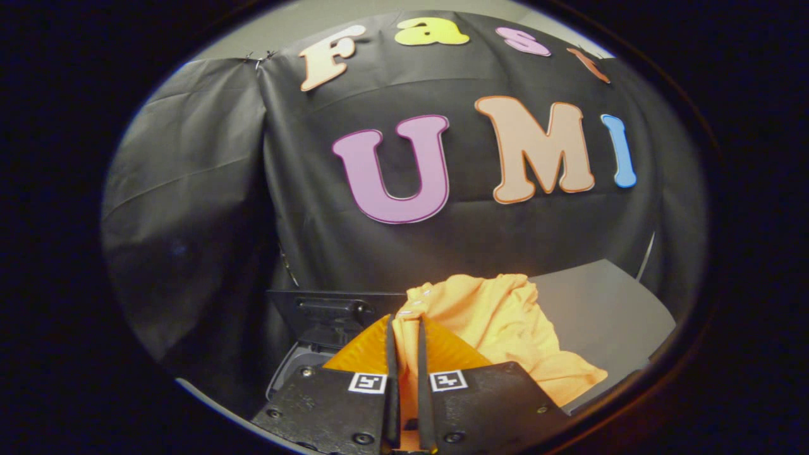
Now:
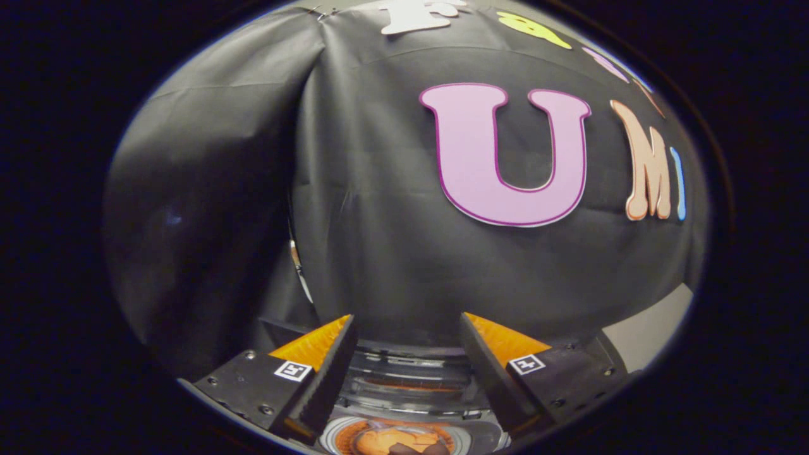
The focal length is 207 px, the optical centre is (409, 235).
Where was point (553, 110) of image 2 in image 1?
[414, 136]
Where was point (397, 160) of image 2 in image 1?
[329, 193]
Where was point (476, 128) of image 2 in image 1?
[366, 165]
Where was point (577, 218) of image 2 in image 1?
[453, 210]
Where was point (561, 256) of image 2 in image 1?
[449, 238]
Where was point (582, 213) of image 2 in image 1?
[456, 205]
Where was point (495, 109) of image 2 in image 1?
[375, 147]
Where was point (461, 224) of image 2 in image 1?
[373, 226]
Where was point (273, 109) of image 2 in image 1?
[250, 179]
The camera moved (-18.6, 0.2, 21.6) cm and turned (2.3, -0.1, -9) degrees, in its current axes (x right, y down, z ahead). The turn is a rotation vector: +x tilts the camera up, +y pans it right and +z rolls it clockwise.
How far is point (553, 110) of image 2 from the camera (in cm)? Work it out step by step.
Match in image 1: (414, 136)
Lens distortion: too large to triangulate
Depth ≈ 21.7 cm
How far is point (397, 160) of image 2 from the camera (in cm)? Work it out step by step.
Match in image 1: (329, 193)
Lens distortion: too large to triangulate
Depth ≈ 34.9 cm
